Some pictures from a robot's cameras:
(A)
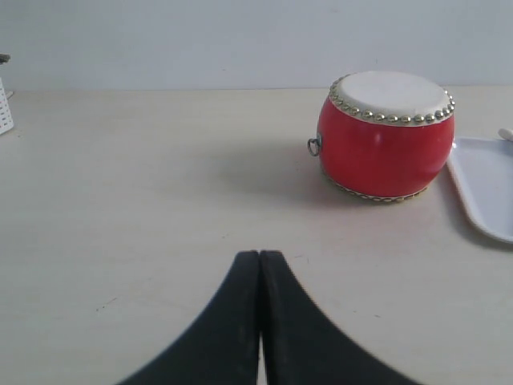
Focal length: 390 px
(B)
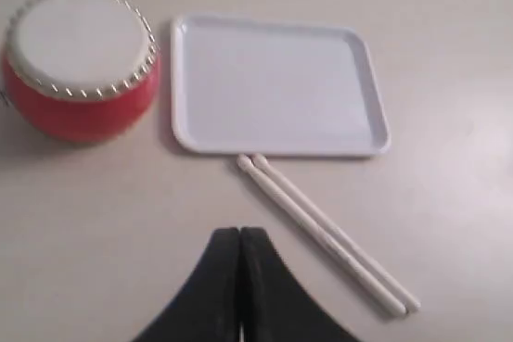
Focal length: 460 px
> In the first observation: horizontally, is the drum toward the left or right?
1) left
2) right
2
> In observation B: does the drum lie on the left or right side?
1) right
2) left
2
